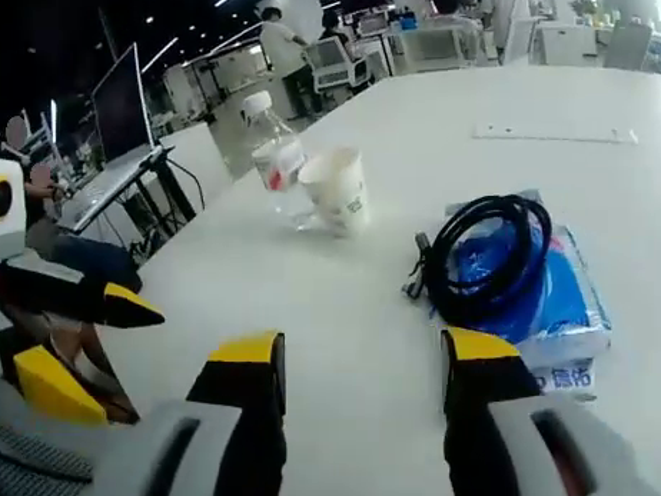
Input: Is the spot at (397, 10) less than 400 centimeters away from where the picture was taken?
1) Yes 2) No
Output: 1
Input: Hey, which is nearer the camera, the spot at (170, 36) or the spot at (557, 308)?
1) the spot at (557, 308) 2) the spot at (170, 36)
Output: 1
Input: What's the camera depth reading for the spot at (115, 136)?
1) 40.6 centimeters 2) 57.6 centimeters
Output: 2
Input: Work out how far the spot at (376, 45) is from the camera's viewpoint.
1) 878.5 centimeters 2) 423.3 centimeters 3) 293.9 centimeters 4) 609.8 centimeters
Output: 3
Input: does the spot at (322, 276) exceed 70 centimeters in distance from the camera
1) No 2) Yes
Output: 1
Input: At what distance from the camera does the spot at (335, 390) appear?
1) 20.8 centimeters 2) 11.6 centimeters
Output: 1
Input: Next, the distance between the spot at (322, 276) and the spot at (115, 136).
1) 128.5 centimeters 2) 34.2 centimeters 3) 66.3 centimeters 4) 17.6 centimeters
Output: 3
